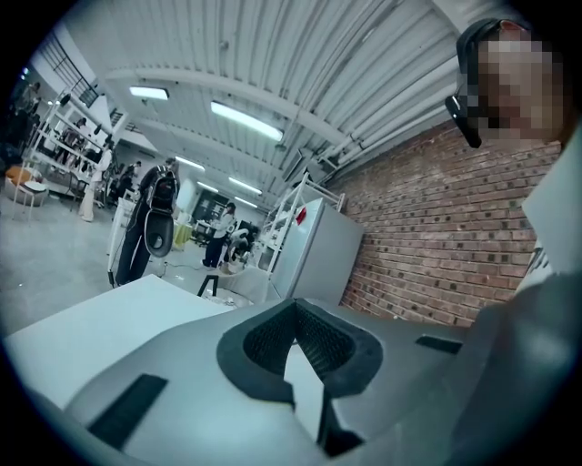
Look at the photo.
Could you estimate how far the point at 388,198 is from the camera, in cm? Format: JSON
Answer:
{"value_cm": 117.7}
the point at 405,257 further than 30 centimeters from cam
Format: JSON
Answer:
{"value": true}
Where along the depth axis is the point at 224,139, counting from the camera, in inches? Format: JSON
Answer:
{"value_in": 114.2}
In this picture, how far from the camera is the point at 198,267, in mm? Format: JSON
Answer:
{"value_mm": 2552}
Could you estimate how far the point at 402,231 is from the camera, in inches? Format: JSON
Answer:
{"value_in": 37.0}
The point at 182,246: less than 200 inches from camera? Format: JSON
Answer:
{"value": true}
